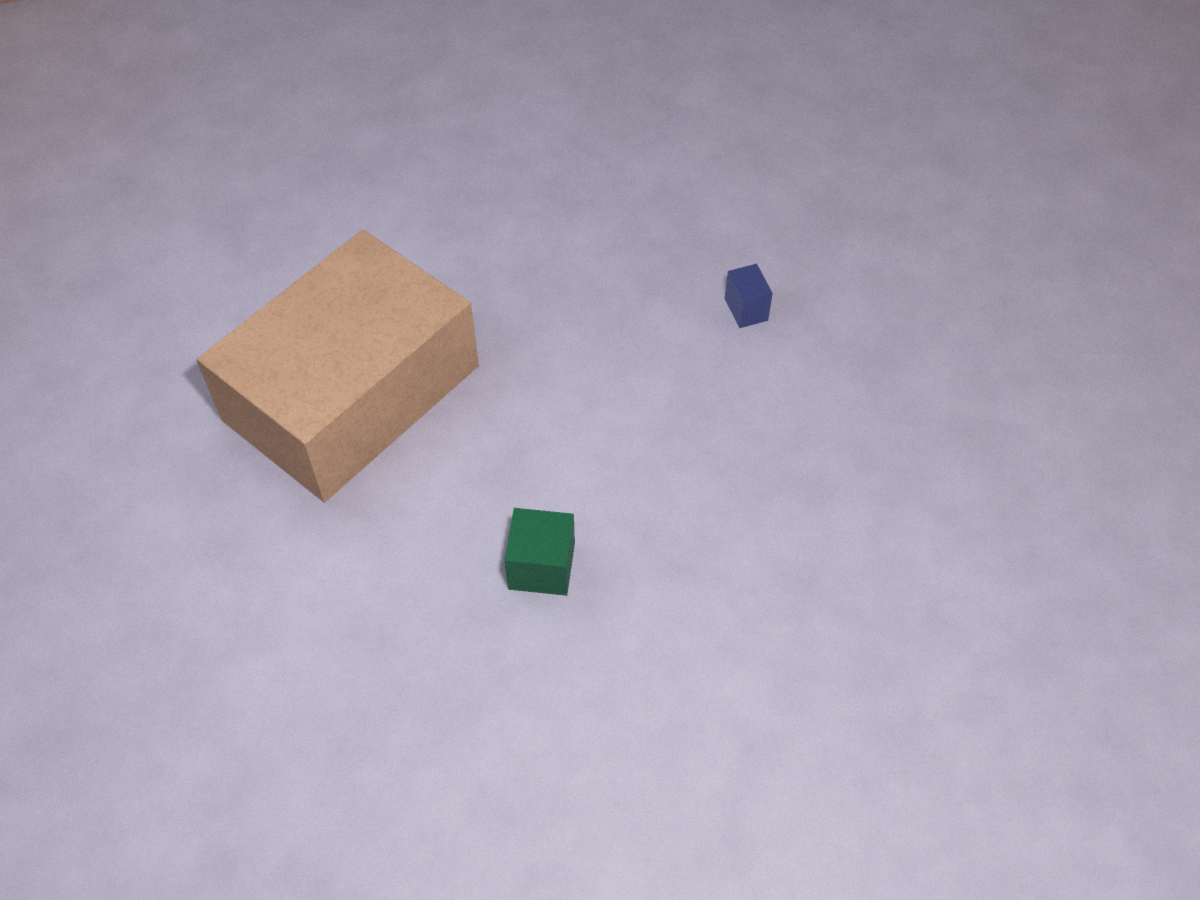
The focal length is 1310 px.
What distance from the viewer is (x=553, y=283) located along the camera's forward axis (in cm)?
130.4

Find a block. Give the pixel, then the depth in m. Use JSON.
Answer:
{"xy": [748, 295], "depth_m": 1.242}

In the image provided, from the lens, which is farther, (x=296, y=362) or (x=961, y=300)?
(x=961, y=300)

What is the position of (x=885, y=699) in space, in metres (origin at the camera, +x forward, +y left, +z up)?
(1.059, -0.231, -0.202)

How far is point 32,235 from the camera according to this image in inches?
52.74

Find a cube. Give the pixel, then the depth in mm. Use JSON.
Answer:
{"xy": [540, 551], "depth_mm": 1076}

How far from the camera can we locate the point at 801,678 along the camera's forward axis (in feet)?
3.508

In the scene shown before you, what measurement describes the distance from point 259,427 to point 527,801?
1.309 ft

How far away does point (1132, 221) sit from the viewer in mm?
1351

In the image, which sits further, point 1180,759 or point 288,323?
point 288,323

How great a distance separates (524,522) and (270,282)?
40.9 centimetres

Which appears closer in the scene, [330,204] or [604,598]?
[604,598]

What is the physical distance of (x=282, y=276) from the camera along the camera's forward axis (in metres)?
1.309

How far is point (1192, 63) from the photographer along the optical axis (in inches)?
58.55

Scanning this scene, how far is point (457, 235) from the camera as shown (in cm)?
134.0

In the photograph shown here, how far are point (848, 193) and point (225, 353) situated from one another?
65.8 centimetres

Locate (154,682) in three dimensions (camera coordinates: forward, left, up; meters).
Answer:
(1.067, 0.363, -0.189)

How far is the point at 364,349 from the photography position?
3.734 ft

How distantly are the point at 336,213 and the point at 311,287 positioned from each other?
8.09 inches
